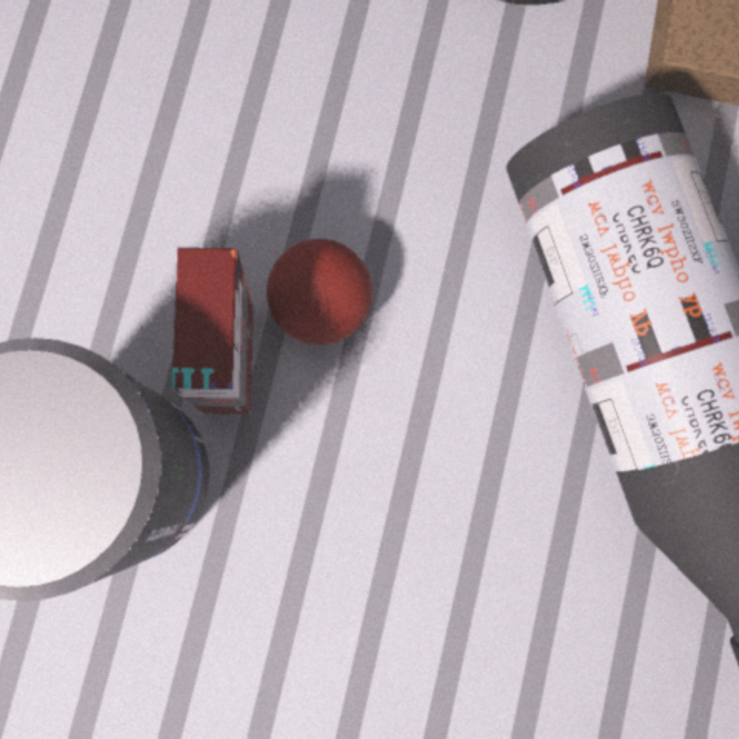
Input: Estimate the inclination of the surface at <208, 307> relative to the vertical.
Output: 90°.
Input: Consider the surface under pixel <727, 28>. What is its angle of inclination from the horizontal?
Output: 0°.
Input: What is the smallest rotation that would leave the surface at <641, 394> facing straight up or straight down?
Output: 48°.
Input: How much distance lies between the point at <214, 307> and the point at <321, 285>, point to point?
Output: 6 centimetres.
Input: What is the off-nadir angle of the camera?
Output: 9°.
